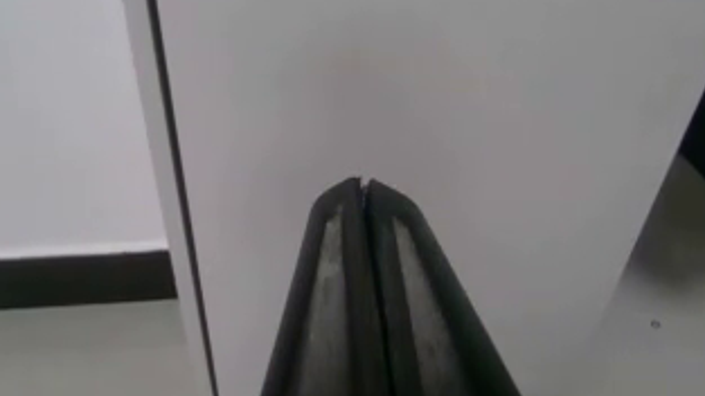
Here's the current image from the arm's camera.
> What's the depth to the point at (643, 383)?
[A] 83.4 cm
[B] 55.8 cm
B
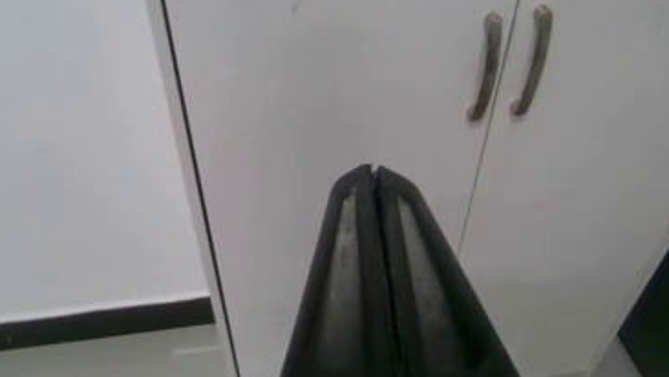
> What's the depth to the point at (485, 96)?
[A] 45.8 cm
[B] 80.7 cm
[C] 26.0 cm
A
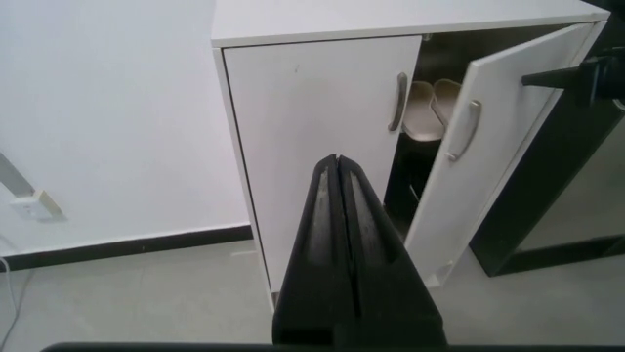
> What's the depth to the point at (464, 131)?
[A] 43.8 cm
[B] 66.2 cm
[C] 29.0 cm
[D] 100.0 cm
A
